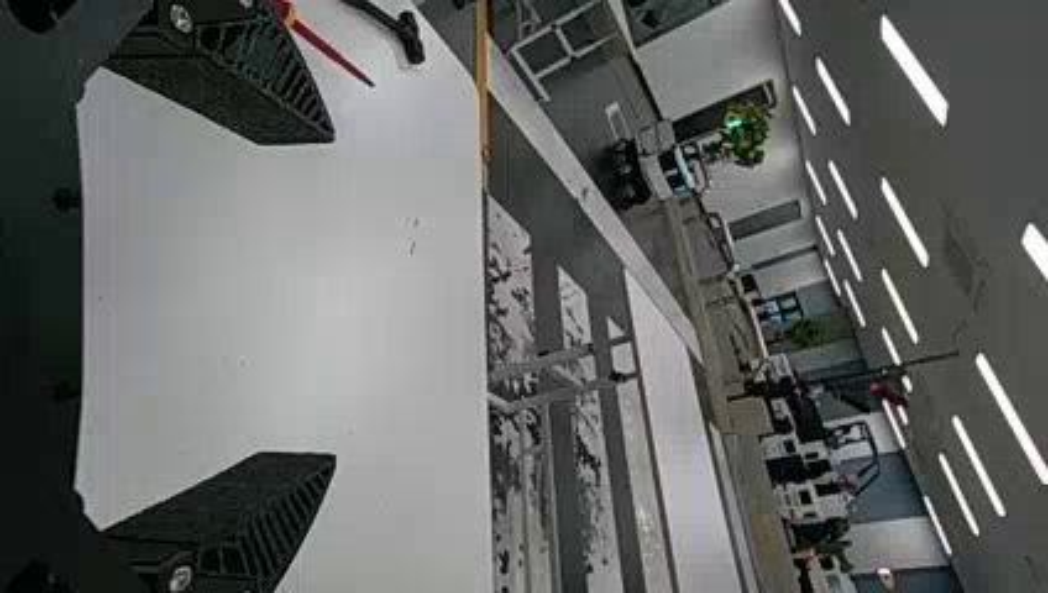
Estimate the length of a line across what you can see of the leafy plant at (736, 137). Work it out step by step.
Actual size ≈ 87.8 cm
Edges: (733, 162), (742, 101)
Apparent size = √((742 − 733)² + (162 − 101)²) = 62 px
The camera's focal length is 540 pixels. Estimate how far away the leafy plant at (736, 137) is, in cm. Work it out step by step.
Distance = focal length × actual size ÷ apparent size = 540 × 87.8 ÷ 62 = 764.7 cm
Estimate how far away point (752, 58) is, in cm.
918.3
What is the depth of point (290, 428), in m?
0.387
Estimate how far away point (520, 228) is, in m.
2.832
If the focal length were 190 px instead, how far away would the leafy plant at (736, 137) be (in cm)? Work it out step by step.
Distance = focal length × actual size ÷ apparent size = 190 × 87.8 ÷ 62 = 269.1 cm
